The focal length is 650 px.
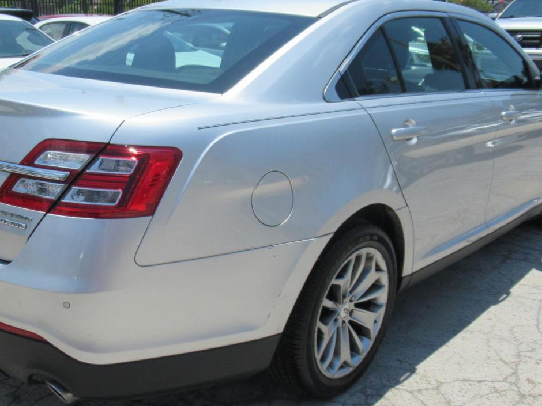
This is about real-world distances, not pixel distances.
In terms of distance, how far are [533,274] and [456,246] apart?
1.14 meters

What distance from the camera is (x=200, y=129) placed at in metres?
2.02

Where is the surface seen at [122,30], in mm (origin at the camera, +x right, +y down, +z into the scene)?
(-706, -822, 3048)

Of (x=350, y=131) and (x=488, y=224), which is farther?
(x=488, y=224)

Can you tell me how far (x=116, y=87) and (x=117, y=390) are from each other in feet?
3.54

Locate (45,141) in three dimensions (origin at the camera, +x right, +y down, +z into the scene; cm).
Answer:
(-68, -19, 192)

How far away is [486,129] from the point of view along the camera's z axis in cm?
346

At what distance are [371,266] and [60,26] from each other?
10.3m

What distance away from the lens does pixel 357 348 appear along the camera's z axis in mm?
2817

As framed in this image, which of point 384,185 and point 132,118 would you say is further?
point 384,185

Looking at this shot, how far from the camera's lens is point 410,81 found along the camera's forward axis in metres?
3.11

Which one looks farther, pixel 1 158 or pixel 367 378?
pixel 367 378

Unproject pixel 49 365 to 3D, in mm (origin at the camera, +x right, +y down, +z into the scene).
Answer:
(-675, 497, 1923)

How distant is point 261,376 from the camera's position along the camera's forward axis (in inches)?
114

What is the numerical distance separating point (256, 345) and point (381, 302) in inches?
33.5

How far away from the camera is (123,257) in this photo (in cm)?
183

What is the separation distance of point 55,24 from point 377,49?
1002 cm

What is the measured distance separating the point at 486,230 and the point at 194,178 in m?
2.31

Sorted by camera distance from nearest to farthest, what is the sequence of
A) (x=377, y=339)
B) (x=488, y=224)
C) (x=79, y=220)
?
(x=79, y=220) < (x=377, y=339) < (x=488, y=224)

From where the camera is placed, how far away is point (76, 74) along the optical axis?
260 centimetres

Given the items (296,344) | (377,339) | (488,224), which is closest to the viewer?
(296,344)

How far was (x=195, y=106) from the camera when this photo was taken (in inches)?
83.9

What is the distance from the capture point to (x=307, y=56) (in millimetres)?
2546
